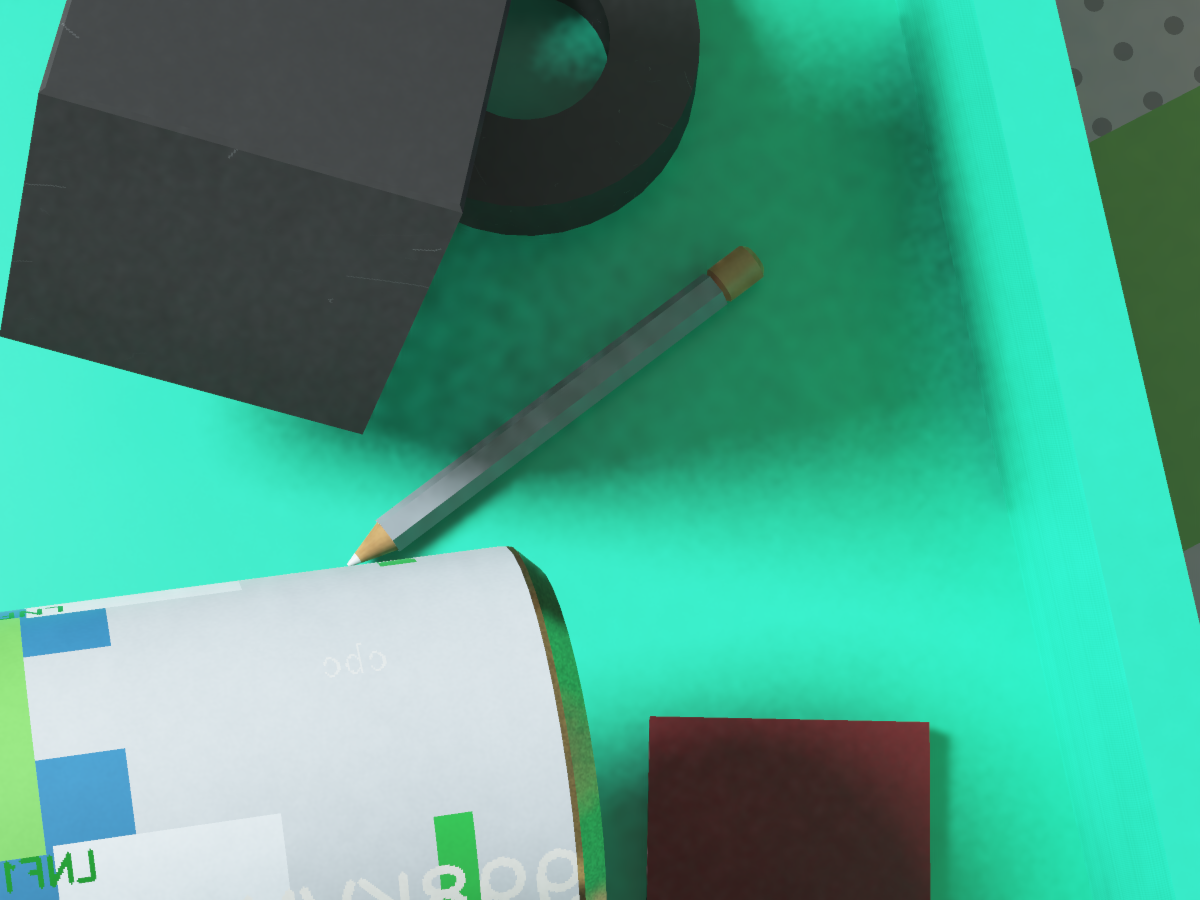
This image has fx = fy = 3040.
depth of the pencil near 561,404
a) 22.4 in b) 45.2 in
a)
Using depth, how far is the pencil near 561,404 from the spot at 583,653?
a) 1.8 in b) 2.8 in
a)
From where this photo was taken, how far away is the spot at 335,48?
a) 18.2 in b) 39.2 in
a)
What is the direct line distance between the spot at 521,343 and the spot at 660,627?
a) 4.1 in b) 2.4 in
b)
Tell me which of the spot at 512,711 and the spot at 74,570 sits nearer to the lens.
a) the spot at 74,570 b) the spot at 512,711
b)
Give me the difference in range between the spot at 660,627 and the spot at 502,783, the first being farther.
a) 4.5 in b) 7.4 in
a)
Distance of the spot at 583,653 from camera < 10 in?
a) Yes b) No
b)
